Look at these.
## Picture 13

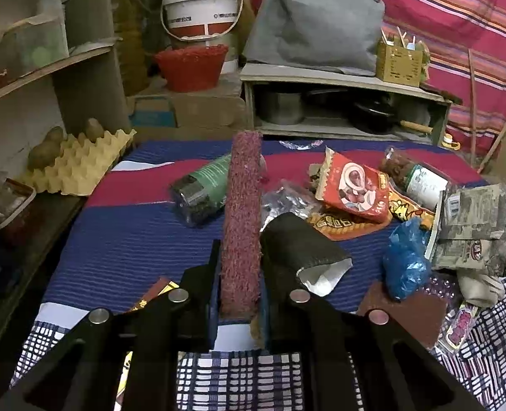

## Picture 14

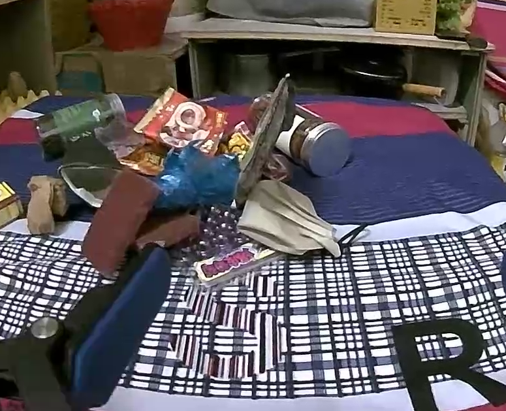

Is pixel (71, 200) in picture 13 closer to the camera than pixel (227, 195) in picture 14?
no
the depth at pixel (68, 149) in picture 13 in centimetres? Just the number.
58.8
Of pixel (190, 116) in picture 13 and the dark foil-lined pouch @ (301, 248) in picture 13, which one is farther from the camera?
pixel (190, 116) in picture 13
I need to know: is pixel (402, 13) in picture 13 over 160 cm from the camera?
no
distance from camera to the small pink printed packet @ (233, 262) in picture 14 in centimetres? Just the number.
31.6
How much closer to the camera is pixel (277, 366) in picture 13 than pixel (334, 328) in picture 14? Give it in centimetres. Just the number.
7.9
